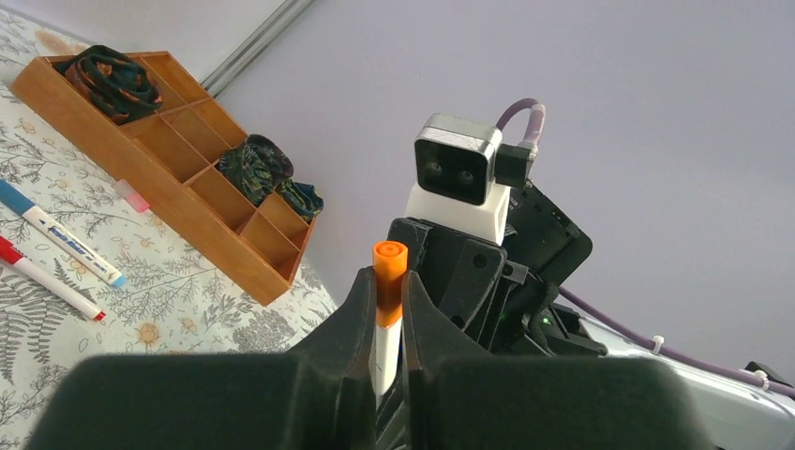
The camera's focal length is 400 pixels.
Input: To approach the red-ended pen @ x=12, y=257 from the side away from the orange cap @ x=390, y=252, do I come in from the left or right, in the camera view?
A. left
B. right
Output: A
Input: If the gripper needs to retreat from the red-ended pen @ x=12, y=257, does it go left or right from the camera's viewpoint?
A. left
B. right
Output: B
Input: The arm nudges the pink cap @ x=125, y=191 directly toward the orange cap @ x=390, y=252. In which image direction does the pink cap @ x=125, y=191 move, left or right?
A. left
B. right
Output: B
Input: Would pulling the pink cap @ x=125, y=191 to the right bring it closer to the centre of the photo?
A. no
B. yes
Output: B
